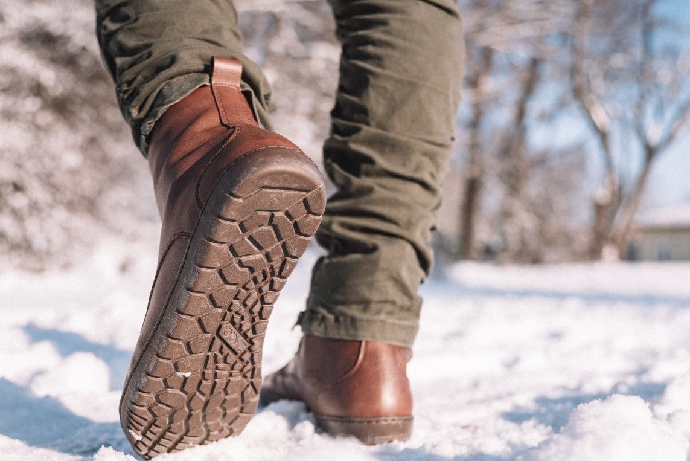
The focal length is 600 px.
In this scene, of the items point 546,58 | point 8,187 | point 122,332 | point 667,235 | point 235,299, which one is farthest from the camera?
point 667,235

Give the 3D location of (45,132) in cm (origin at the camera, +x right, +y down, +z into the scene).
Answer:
(-251, -82, 500)

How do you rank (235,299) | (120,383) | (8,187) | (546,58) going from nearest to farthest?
(235,299) < (120,383) < (8,187) < (546,58)

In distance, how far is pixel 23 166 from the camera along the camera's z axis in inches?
190

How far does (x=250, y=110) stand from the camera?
31.9 inches

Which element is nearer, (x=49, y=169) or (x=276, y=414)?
(x=276, y=414)

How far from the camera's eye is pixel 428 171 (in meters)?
0.94

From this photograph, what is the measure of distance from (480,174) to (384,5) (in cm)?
840

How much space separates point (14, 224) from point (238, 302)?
16.0 feet

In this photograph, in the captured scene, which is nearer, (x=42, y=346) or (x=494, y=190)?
(x=42, y=346)

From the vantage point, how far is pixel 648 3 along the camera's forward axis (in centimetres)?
1073

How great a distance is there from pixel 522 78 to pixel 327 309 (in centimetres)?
971

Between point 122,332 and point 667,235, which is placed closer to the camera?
point 122,332

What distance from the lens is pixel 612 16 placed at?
9.28 meters

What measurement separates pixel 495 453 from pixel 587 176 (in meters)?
20.0

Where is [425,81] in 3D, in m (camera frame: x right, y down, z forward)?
(0.12, -0.23, 0.94)

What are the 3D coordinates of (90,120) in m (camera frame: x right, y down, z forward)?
(-2.27, -0.98, 5.34)

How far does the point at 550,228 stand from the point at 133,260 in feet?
31.9

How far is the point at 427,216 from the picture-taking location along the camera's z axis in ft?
3.07

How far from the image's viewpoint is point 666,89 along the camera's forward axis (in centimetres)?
1036

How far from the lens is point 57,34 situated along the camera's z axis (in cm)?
488

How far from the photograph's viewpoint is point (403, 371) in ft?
2.98

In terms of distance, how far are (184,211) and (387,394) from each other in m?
0.39
